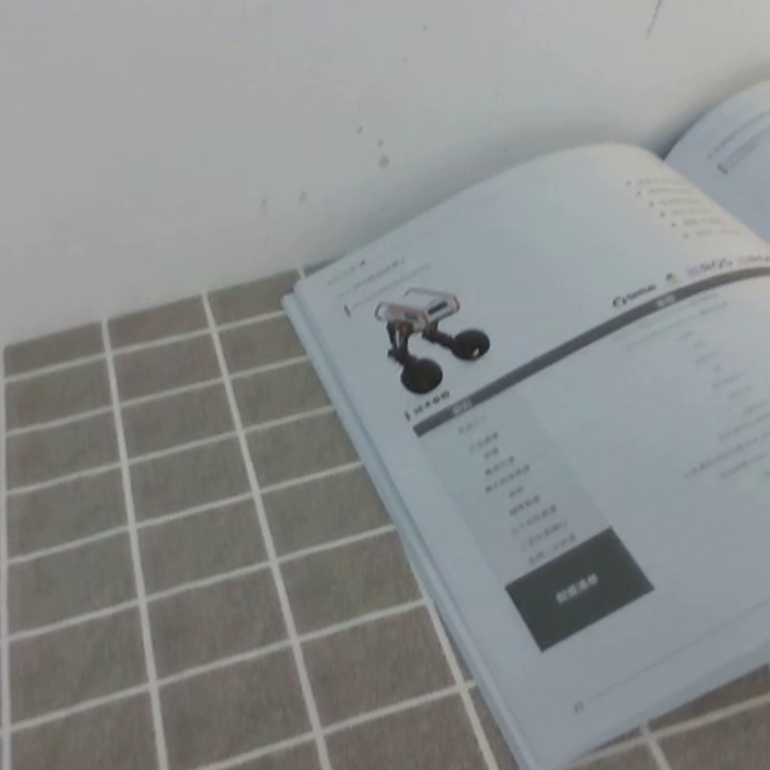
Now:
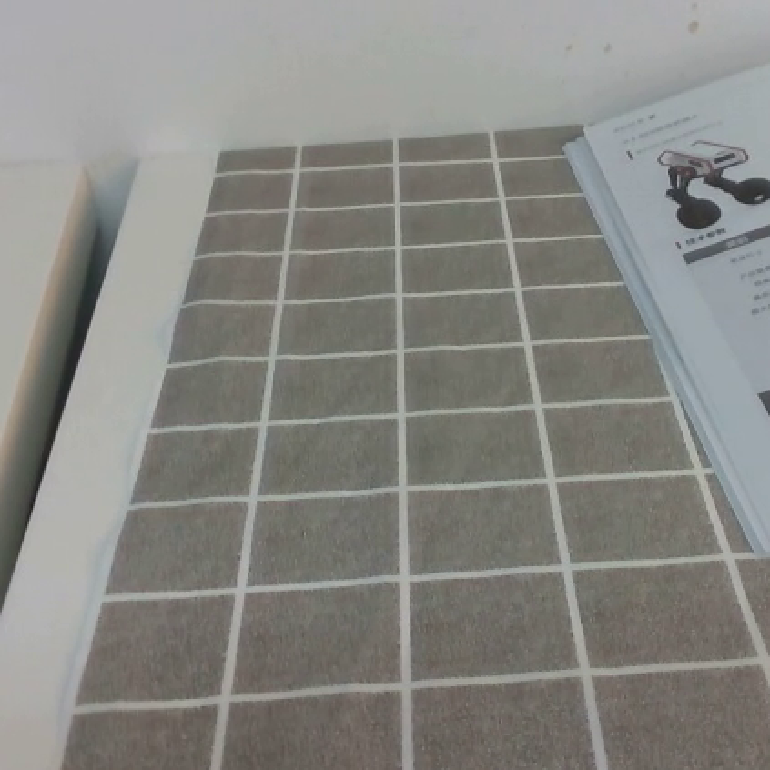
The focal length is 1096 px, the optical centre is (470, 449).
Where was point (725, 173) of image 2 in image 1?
[440, 326]
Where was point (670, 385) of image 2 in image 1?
[422, 584]
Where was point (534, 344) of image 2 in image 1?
[281, 562]
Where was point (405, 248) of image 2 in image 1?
[131, 463]
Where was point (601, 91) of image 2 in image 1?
[308, 236]
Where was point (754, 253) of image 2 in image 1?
[480, 420]
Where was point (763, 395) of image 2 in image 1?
[509, 588]
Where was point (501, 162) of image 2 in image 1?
[220, 331]
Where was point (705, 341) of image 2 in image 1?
[447, 529]
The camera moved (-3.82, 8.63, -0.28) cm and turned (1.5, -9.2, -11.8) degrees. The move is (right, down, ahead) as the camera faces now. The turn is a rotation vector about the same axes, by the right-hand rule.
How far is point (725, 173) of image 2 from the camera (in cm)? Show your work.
In image 1: (440, 326)
Lens distortion: small
With the camera's turn undone = (440, 326) rotated by (-1.5, 9.2, 11.8) degrees = (639, 368)
Disparity in y = 368 - 173 = 195 px
Pixels from centre = 368 - 449 = -81 px
Depth = (focal length * move down - pixels from centre * move ahead) / disparity = (1096 * 8.63 - (-81) * (-0.28)) / 195 = (9458.48 - 22.68) / 195 = 9435.8 / 195 = 48.4 cm
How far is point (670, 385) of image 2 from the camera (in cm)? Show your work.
In image 1: (422, 584)
Lens distortion: small
With the camera's turn undone = (422, 584) rotated by (-1.5, 9.2, 11.8) degrees = (568, 619)
Disparity in y = 619 - 385 = 234 px
Pixels from centre = 619 - 449 = 170 px
Depth = (focal length * move down - pixels from centre * move ahead) / disparity = (1096 * 8.63 - 170 * (-0.28)) / 234 = (9458.48 - (-47.6)) / 234 = 9506.08 / 234 = 40.6 cm
